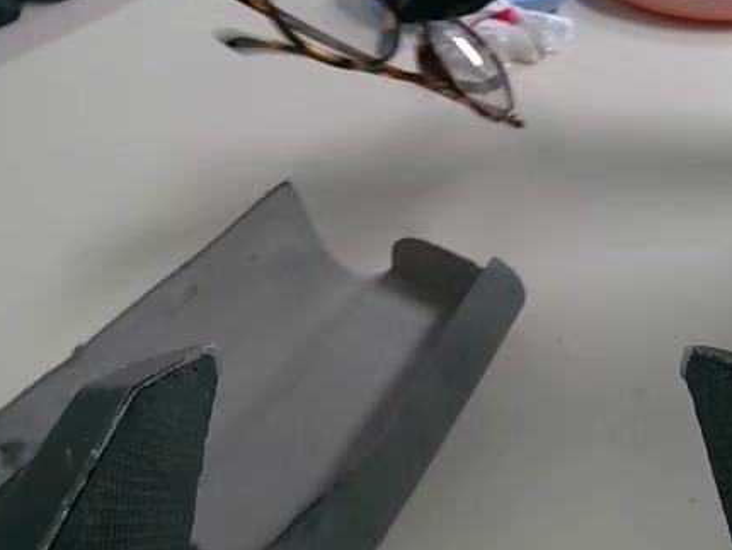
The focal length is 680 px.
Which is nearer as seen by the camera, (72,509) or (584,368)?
(72,509)

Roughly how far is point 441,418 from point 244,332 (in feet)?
0.313

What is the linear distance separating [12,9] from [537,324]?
527 mm

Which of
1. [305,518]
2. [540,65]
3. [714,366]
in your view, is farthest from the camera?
[540,65]

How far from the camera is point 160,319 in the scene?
0.252m

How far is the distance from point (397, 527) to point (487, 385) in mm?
67

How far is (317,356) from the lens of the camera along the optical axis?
0.263 m

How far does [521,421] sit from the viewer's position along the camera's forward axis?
235 millimetres

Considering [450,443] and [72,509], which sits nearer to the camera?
[72,509]

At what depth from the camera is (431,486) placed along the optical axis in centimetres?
21.7

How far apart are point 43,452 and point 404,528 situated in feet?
0.516

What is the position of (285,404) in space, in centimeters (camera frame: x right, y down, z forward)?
(-2.9, 4.7, 24.5)

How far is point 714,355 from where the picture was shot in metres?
0.092

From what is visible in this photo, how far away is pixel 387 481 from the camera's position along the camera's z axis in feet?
0.644

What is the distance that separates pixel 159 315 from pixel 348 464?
8.9 cm

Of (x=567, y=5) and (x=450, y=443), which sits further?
(x=567, y=5)

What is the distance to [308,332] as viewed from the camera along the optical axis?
27.3 centimetres

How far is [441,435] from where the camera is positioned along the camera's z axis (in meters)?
0.218

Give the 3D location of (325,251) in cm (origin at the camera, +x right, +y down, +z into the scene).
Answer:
(-1.8, -1.1, 31.3)

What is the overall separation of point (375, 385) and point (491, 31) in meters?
0.302

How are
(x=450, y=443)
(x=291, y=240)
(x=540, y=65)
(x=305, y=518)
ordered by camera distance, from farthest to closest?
(x=540, y=65) > (x=291, y=240) > (x=450, y=443) > (x=305, y=518)

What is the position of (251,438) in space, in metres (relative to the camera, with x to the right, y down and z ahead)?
(-0.040, 0.057, 0.234)

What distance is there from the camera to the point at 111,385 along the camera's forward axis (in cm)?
7.7
